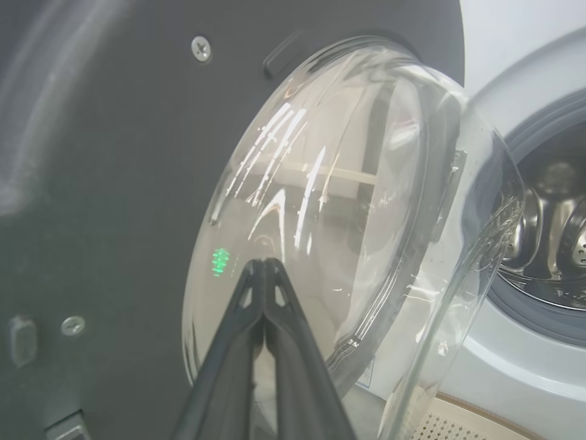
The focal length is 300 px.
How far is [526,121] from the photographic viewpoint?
35.2cm

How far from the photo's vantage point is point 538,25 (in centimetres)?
30.9

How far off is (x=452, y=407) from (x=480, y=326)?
0.154 metres

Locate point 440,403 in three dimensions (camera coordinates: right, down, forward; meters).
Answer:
(0.240, 0.301, 0.516)

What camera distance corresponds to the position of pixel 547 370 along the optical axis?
0.446 metres

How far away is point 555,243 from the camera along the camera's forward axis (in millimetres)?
651

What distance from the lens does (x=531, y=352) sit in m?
0.448

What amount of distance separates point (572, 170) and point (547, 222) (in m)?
0.110

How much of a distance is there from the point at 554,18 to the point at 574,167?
41.2cm

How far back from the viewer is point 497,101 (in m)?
0.357

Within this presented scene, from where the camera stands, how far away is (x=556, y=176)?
61.9 centimetres

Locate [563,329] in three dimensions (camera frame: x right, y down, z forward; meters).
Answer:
(0.359, 0.146, 0.421)

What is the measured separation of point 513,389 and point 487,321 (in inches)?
4.36

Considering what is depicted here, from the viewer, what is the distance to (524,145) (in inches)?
14.29

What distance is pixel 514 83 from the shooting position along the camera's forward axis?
342 millimetres

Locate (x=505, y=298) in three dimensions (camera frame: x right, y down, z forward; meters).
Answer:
(0.290, 0.107, 0.435)
